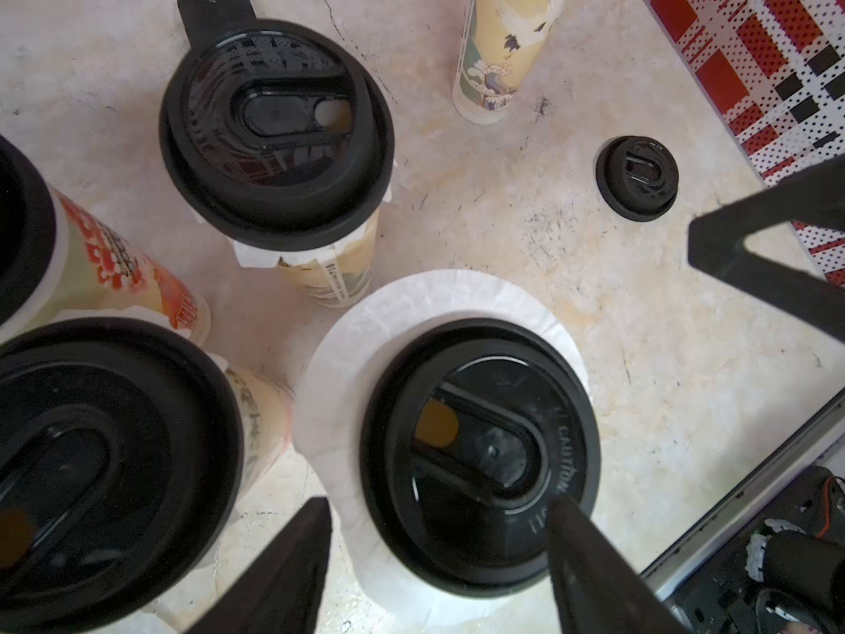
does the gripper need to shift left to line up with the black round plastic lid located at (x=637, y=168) nope
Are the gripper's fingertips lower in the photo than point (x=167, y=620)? nope
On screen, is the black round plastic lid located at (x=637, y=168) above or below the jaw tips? above
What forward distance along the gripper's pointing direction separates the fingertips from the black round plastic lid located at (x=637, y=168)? 32.6 cm
